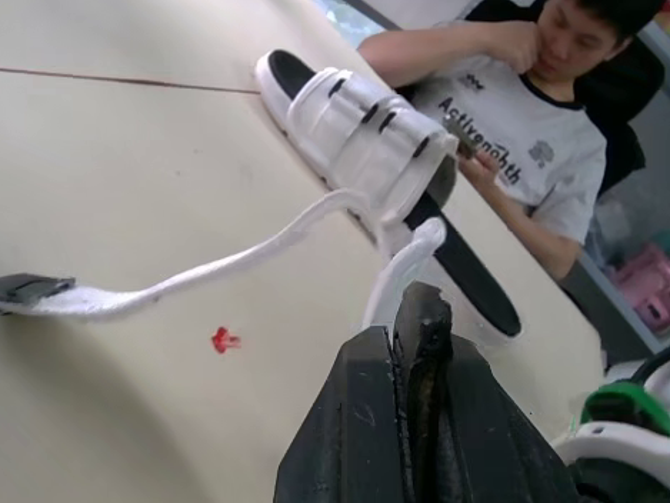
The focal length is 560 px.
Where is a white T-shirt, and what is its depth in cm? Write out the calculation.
Pixel: (545, 143)
Opposite edges: (455, 64), (594, 199)
Span in the image = √((594 - 455)² + (199 - 64)²) = 194 px
Real span ≈ 37.4 cm
Depth = focal length × real span / span in the image = 560 × 37.4 / 194 = 108.0 cm
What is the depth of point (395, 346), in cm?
8.5
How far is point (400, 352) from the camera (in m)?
0.082
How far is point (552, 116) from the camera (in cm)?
107.1
